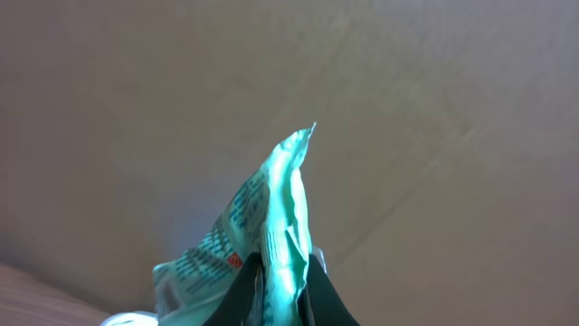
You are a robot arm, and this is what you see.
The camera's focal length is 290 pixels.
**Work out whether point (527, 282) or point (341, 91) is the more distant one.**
point (527, 282)

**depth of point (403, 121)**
24.7 centimeters

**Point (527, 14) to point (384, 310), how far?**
30.5 centimeters

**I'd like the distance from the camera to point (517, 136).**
23.9 centimeters

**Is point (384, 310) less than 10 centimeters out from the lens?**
no

